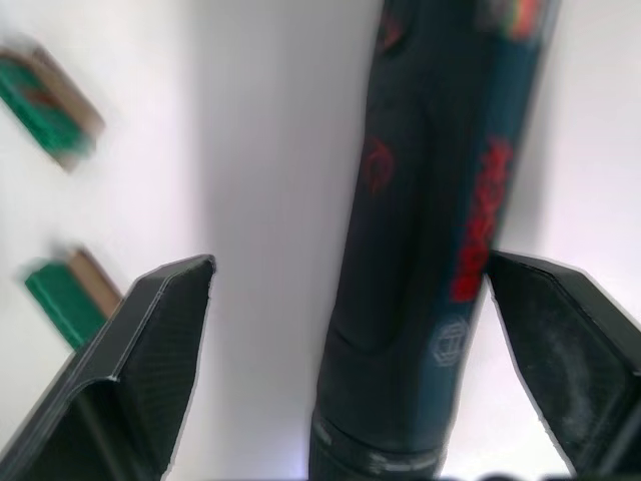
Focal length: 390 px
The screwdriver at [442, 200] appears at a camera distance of 3 in.
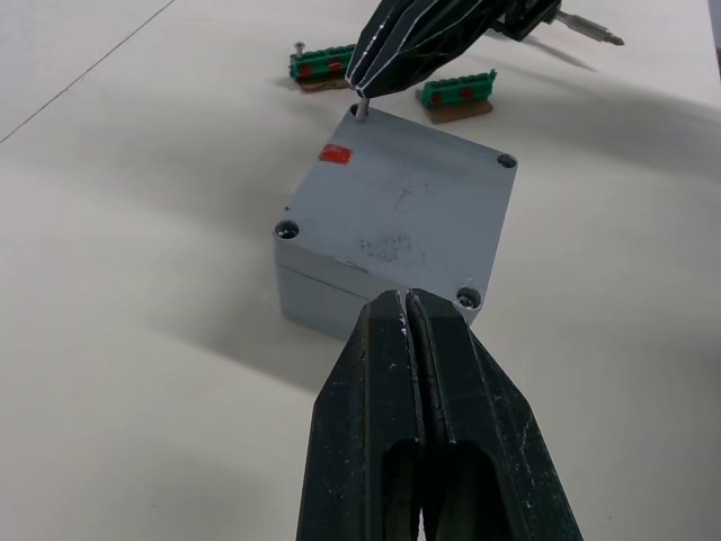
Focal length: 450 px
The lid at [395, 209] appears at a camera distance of 6 in.
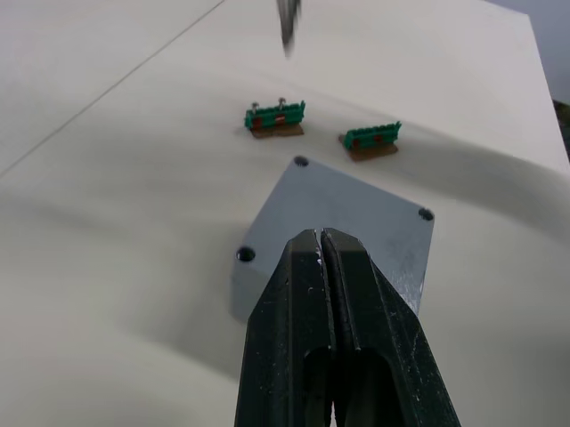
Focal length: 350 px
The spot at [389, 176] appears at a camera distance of 11 in.
